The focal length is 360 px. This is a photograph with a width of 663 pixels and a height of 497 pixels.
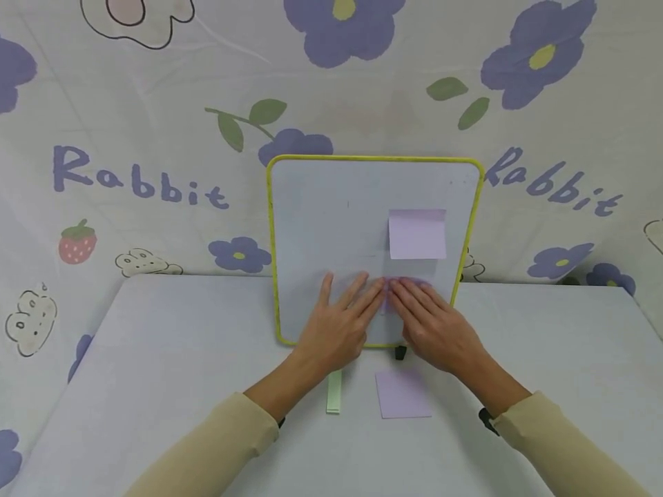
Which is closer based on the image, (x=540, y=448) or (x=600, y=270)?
(x=540, y=448)

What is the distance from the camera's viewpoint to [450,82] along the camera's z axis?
417mm

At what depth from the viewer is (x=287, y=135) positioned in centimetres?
47.0

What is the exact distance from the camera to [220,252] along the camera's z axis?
686 mm

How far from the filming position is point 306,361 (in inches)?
17.12

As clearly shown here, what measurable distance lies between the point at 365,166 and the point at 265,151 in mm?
140

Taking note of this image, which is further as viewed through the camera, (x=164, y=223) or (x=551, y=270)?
(x=551, y=270)

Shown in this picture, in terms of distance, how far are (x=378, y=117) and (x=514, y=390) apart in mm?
411

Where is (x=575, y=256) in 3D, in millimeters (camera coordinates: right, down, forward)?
(455, 17, 674)

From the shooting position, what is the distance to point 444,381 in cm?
59.1

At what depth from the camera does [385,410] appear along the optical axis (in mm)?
549

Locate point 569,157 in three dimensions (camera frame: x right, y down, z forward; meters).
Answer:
(0.343, -0.145, 0.521)

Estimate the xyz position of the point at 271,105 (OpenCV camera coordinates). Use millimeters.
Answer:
(-73, -194, 439)

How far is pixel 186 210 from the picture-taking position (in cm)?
59.3

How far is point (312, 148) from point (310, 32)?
0.149 meters

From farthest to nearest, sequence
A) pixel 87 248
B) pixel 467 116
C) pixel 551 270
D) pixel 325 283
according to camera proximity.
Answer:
pixel 551 270 > pixel 87 248 > pixel 325 283 > pixel 467 116

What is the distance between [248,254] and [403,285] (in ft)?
1.025

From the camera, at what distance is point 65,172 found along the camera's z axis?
1.707 ft

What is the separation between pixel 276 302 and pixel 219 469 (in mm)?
262

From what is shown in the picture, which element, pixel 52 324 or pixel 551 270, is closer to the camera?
pixel 52 324

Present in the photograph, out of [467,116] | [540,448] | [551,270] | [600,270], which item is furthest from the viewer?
[600,270]

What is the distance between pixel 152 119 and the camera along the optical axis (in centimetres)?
46.0

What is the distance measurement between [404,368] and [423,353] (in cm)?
12.7
